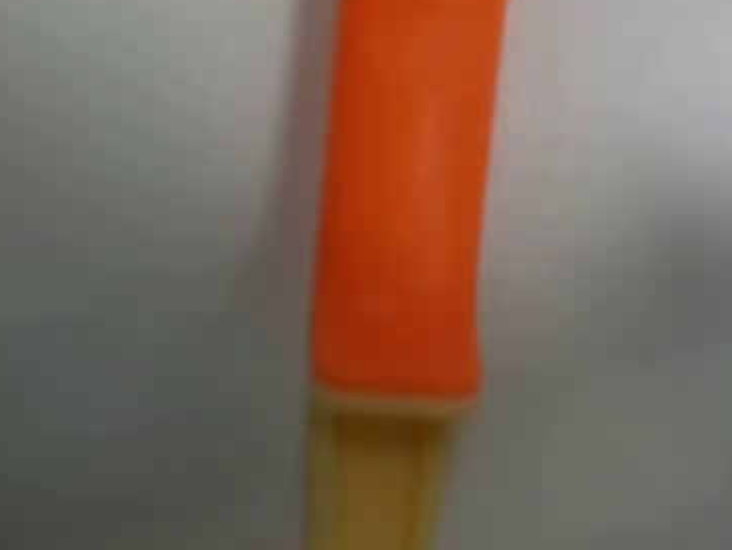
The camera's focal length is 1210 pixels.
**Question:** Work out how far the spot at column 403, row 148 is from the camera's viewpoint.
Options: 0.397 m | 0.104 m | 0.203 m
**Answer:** 0.104 m

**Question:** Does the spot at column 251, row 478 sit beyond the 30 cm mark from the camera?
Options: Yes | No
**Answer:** No

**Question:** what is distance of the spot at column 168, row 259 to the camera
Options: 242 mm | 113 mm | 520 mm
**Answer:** 113 mm

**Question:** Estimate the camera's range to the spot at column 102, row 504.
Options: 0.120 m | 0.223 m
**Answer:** 0.120 m

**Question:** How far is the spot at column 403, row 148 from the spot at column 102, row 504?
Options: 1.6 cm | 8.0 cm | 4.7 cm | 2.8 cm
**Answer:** 4.7 cm

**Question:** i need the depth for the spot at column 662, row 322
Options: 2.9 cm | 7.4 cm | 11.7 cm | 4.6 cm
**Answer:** 11.7 cm

